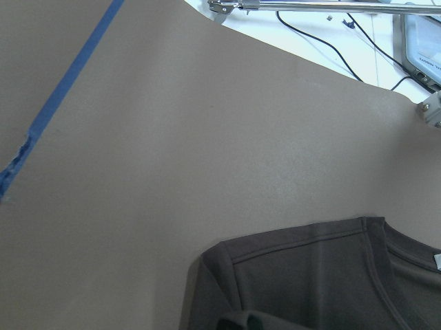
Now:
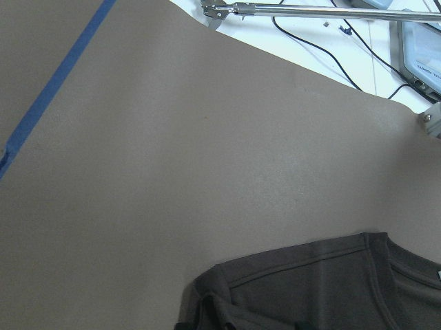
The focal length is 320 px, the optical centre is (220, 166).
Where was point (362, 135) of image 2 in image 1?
[361, 125]
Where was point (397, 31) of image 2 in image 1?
[400, 25]
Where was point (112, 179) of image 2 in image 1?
[125, 163]
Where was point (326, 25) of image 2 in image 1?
[329, 18]
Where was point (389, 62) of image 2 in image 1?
[392, 55]
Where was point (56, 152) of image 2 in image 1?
[73, 138]
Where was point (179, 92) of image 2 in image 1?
[186, 83]
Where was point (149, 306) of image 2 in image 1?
[160, 278]
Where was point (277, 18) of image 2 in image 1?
[281, 12]
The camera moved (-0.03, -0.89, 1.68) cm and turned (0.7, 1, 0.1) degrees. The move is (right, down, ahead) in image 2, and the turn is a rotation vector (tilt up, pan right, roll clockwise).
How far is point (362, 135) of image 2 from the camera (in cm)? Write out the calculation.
Match in image 1: (361, 125)
Lens distortion: small
Without the rotation = (361, 125) rotated by (-0.7, -1, -0.1) degrees = (354, 129)
Shift in x = 354 − 362 = -8 px, too small to triangulate
Depth by eye ≈ 33.6 cm
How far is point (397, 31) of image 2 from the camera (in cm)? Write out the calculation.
Match in image 1: (400, 25)
Lens distortion: small
Without the rotation = (400, 25) rotated by (-0.7, -1, -0.1) degrees = (392, 31)
Shift in x = 392 − 397 = -5 px, too small to triangulate
Depth by eye ≈ 67.3 cm
